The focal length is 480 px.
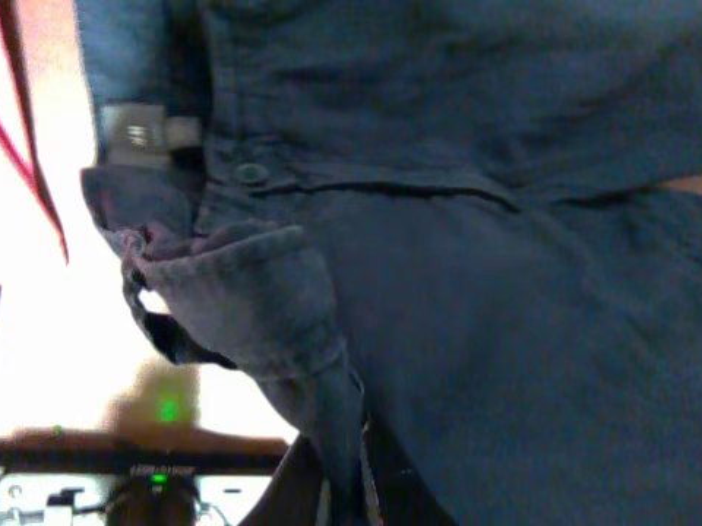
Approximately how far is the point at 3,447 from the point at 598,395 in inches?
15.64

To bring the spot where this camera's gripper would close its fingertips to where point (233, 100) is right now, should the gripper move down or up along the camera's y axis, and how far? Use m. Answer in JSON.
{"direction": "up", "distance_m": 0.121}

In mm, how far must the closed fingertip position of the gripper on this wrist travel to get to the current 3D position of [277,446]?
329

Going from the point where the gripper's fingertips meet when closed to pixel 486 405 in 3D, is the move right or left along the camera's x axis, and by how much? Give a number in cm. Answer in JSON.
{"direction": "right", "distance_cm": 6.7}

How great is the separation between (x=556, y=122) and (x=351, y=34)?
0.492ft

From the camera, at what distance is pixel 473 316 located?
0.809ft

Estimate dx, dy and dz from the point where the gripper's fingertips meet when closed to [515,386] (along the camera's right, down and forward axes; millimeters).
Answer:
(84, 28, 142)

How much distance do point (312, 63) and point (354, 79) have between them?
0.03 m

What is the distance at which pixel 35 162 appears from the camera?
269mm

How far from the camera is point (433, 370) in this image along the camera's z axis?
227mm

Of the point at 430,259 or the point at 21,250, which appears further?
the point at 21,250

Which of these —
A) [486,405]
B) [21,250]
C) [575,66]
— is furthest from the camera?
[575,66]

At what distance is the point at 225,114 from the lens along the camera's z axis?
25.1 cm

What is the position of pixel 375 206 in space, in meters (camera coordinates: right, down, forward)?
(0.013, -0.031, 0.263)

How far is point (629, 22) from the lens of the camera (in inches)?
12.60

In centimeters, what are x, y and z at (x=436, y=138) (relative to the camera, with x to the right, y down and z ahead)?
(5.3, -7.8, 29.6)

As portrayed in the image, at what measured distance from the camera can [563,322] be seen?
0.870 ft

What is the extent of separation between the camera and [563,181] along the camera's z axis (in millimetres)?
329

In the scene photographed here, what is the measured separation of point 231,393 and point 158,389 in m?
0.05

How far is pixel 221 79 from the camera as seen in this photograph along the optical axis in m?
0.25

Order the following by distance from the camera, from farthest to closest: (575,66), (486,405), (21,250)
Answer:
(575,66) > (21,250) > (486,405)

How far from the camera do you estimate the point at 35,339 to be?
311 mm

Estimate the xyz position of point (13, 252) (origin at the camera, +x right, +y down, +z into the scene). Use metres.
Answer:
(-0.198, -0.006, 0.275)

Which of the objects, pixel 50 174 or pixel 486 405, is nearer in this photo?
pixel 486 405

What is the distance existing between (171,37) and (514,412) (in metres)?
0.26

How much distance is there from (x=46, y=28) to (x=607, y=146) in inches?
14.04

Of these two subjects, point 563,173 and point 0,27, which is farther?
point 563,173
